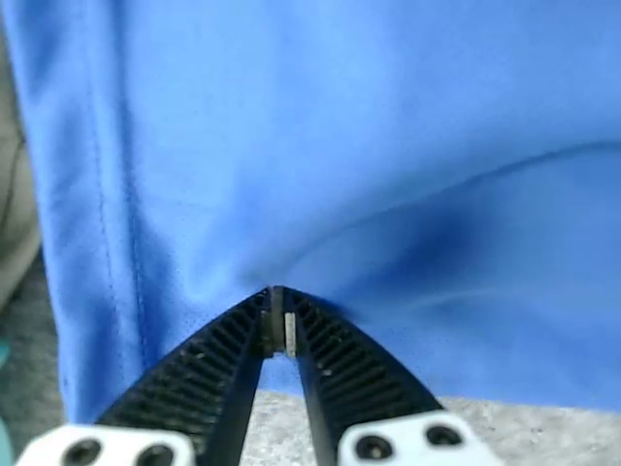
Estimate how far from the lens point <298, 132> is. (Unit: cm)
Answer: Looks like 10.9 cm.
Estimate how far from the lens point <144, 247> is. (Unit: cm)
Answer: Looks like 12.0 cm.
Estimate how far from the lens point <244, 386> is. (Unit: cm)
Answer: Looks like 10.0 cm.
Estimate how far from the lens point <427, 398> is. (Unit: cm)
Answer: Looks like 8.4 cm.
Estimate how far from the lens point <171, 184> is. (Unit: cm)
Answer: Looks like 11.5 cm.
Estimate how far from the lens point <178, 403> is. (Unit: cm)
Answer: Looks like 8.4 cm.
